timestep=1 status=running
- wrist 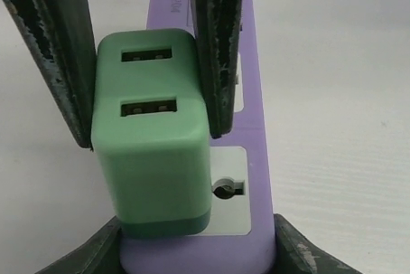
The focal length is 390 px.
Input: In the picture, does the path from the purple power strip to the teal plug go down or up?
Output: up
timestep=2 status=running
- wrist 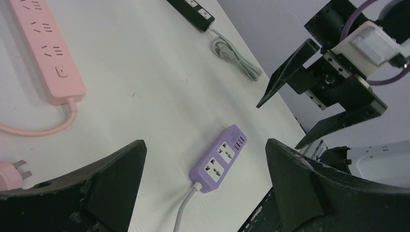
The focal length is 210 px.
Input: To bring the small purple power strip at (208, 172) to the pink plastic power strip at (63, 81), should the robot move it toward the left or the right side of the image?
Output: left
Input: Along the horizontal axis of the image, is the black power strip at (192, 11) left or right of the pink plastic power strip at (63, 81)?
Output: right
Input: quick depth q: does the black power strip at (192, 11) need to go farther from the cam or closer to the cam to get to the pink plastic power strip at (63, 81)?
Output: closer
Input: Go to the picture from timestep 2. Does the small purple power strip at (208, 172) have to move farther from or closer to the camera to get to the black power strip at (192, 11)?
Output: farther
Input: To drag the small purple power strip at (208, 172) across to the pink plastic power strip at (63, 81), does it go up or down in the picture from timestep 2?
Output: up
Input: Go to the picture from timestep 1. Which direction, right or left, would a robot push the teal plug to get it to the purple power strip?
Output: right
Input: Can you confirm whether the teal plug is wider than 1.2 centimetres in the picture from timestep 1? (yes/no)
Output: Yes.
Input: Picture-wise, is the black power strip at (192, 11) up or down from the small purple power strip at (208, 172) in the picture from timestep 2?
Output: up
